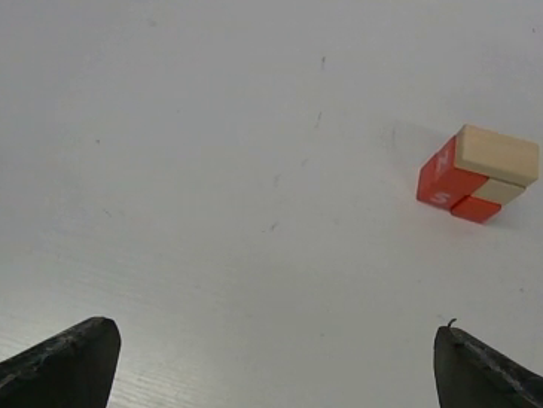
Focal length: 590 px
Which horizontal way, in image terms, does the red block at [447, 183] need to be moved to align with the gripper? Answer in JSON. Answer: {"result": "left"}
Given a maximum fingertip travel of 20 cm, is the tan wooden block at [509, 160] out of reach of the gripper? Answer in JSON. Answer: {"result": true}
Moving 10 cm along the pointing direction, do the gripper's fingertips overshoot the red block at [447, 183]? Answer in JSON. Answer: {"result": false}
